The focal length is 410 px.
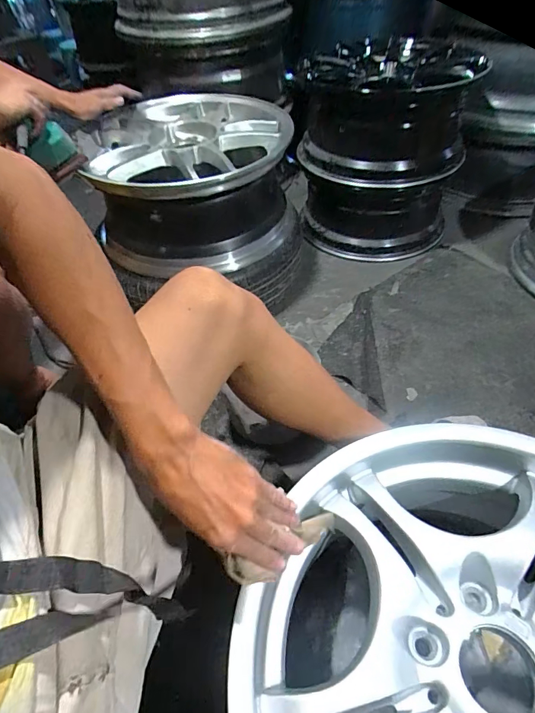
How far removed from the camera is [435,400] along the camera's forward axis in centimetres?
81.5

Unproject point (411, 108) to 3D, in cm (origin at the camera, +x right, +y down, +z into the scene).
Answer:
(32.3, -55.6, 92.5)

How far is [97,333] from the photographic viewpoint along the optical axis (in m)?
0.318

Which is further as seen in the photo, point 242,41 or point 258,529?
point 242,41

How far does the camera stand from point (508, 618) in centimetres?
38.7

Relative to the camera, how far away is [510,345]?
899mm

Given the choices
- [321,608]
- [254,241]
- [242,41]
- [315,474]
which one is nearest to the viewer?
[315,474]

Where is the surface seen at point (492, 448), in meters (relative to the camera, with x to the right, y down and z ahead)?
(0.261, 0.106, 0.479)

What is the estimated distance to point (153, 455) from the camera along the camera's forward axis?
13.20 inches

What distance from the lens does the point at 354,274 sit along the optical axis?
113.0cm

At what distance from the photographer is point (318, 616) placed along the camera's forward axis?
564 millimetres

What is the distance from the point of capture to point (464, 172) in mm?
1238

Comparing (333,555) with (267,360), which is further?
(333,555)

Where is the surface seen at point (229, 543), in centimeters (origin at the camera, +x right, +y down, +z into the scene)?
(-3.1, 15.3, 33.9)

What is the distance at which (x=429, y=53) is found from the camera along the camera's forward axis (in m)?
1.085

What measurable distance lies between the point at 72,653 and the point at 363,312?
33.97 inches

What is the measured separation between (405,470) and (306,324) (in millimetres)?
544

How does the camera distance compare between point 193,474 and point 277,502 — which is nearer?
point 193,474

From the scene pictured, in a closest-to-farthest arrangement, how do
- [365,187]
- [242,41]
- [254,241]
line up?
[254,241], [365,187], [242,41]

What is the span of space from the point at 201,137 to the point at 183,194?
1.016ft

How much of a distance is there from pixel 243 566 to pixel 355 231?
99.9cm

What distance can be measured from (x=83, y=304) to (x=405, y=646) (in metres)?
0.404

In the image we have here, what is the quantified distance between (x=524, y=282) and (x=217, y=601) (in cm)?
96.4
